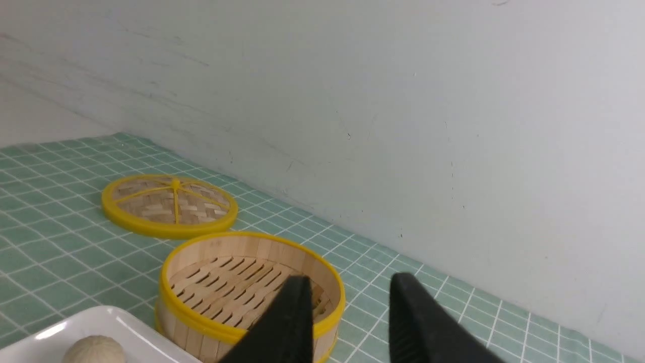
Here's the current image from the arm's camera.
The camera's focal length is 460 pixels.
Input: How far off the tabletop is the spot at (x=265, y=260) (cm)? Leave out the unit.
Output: 3.0
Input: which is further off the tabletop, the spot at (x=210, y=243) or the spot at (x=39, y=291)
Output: spot at (x=210, y=243)
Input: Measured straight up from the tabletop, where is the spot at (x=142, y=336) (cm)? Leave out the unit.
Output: 1.6
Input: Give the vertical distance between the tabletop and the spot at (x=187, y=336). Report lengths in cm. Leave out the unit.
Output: 3.5
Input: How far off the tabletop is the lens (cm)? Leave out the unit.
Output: 37.2
